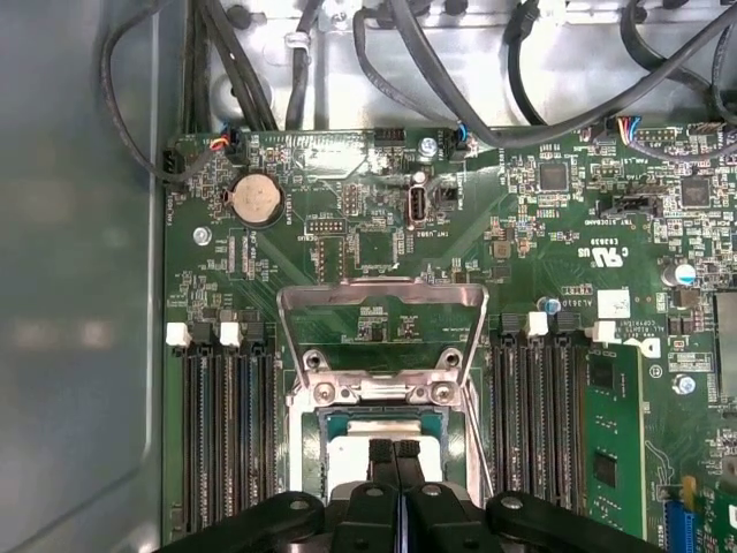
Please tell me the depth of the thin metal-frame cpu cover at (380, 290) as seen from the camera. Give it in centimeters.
It's 18.3 centimeters away.
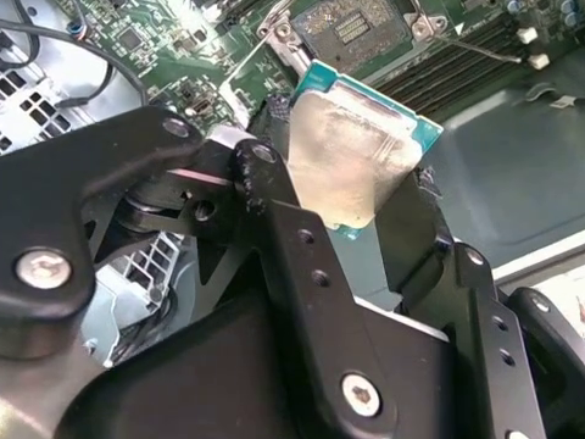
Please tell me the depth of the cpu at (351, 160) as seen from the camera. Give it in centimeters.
It's 14.5 centimeters away.
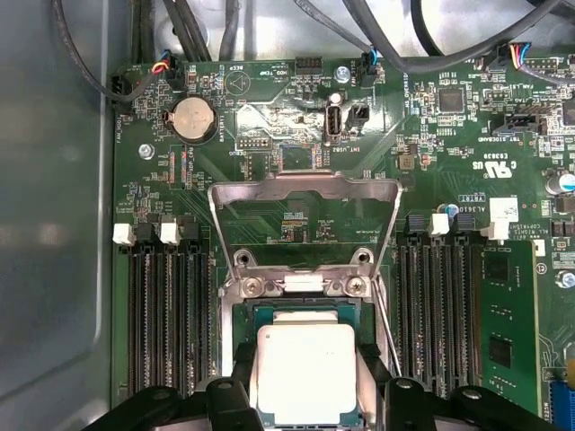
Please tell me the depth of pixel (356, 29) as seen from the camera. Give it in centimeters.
It's 18.6 centimeters away.
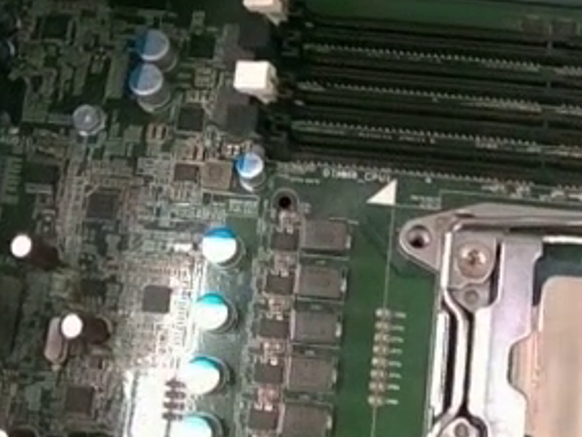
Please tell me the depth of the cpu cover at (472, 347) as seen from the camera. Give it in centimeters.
It's 17.6 centimeters away.
